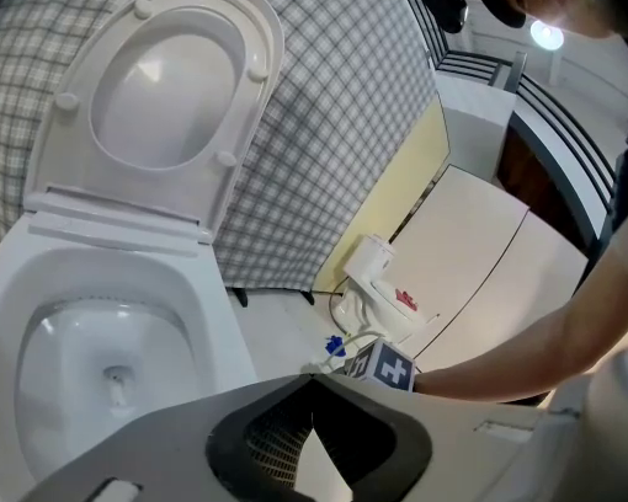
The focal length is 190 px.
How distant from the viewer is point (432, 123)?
3.653ft

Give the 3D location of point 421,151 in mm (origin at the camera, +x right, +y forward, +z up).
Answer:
(784, 1213, 739)

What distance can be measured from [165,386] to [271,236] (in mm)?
714

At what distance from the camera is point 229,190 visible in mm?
350

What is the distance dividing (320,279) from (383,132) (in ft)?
3.283

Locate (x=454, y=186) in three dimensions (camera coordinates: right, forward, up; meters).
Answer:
(1.309, 1.507, 0.633)

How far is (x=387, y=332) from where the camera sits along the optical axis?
3.596 ft

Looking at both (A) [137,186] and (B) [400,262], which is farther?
(B) [400,262]

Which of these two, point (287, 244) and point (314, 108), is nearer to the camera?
point (314, 108)

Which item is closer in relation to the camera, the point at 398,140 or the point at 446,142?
the point at 398,140

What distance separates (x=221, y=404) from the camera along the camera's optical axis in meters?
0.058

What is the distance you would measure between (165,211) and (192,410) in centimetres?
35.7

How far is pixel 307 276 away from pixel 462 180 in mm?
1687

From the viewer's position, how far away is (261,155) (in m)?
0.621

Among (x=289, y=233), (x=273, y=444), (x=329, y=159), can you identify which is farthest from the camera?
(x=289, y=233)

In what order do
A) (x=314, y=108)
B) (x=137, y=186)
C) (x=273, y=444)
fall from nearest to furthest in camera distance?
(x=273, y=444) → (x=137, y=186) → (x=314, y=108)

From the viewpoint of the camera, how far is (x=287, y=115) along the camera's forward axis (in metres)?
0.589

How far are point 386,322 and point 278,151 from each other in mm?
1083

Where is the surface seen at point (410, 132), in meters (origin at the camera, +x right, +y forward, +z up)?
(0.607, 1.031, 0.759)

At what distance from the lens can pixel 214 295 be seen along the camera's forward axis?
0.840 feet

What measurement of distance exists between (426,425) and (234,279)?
92.7 centimetres

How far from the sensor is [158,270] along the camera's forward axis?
0.803 feet

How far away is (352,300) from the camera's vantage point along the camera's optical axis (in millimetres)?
1300
